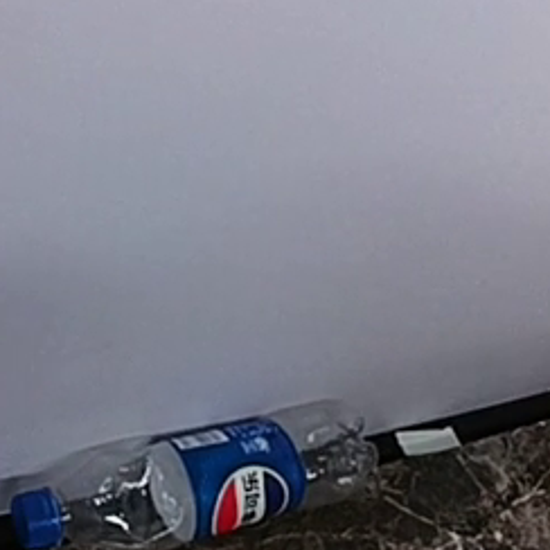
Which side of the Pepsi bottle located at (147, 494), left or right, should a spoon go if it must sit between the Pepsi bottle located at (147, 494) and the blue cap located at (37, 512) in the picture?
Left.
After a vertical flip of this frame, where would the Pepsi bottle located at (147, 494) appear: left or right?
Left.
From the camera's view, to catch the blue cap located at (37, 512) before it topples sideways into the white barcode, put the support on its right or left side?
Right.
